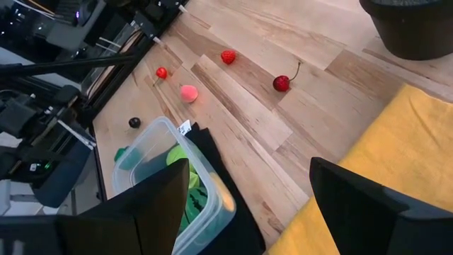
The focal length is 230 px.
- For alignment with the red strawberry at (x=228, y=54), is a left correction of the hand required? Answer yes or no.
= yes
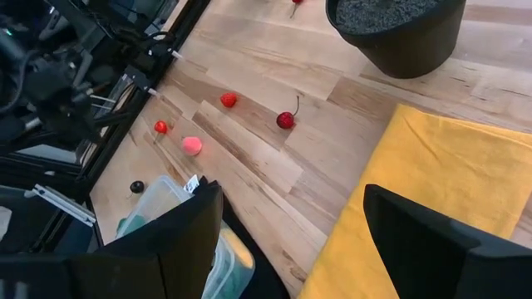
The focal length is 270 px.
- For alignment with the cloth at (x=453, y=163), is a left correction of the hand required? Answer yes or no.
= no
